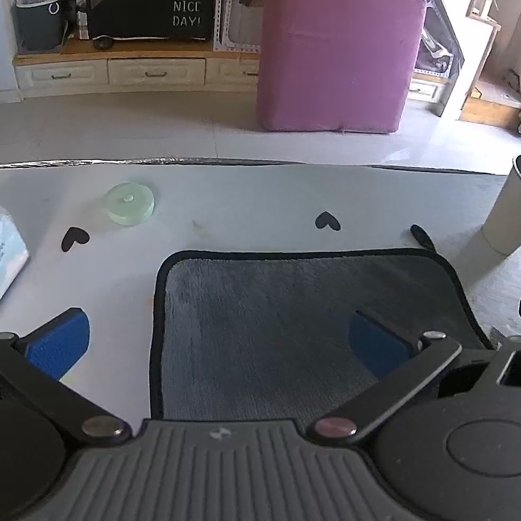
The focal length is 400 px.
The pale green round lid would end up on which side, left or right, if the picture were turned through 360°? Left
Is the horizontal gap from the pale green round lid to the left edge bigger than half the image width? No
